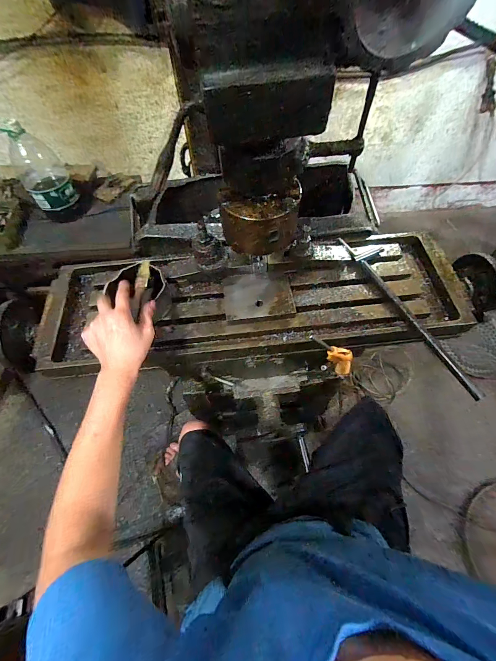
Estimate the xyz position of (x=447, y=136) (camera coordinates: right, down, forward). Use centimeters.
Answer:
(104.1, -101.3, 152.7)

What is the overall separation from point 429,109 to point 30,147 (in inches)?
69.27

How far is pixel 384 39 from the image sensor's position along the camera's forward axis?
0.748ft

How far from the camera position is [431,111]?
1.42 metres

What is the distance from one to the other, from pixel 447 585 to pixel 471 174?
2.12 m

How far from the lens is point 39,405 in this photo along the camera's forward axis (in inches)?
55.45

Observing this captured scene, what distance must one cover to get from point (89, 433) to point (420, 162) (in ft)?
6.73

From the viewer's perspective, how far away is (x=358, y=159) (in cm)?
157.8

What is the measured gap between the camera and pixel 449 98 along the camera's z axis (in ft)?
4.46

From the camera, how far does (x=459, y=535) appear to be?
108.1 cm

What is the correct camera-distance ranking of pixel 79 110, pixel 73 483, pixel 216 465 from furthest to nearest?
pixel 79 110 > pixel 216 465 > pixel 73 483

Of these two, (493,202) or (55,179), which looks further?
(493,202)

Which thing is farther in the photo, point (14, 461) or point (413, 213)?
point (413, 213)

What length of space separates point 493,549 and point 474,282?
103.3 cm

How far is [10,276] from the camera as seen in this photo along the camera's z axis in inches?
45.85

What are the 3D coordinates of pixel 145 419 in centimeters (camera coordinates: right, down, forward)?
(-45.3, 39.4, 128.9)

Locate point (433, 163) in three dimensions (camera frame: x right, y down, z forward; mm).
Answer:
(1051, -943, 1653)

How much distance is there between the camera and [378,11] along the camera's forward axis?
0.22 metres

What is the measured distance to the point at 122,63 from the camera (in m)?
1.16

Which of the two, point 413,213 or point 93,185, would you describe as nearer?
point 93,185

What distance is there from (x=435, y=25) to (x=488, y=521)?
1516 mm

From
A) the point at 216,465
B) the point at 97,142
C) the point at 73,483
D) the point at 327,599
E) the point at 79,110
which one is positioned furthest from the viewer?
the point at 97,142

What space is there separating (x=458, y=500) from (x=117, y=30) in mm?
2238
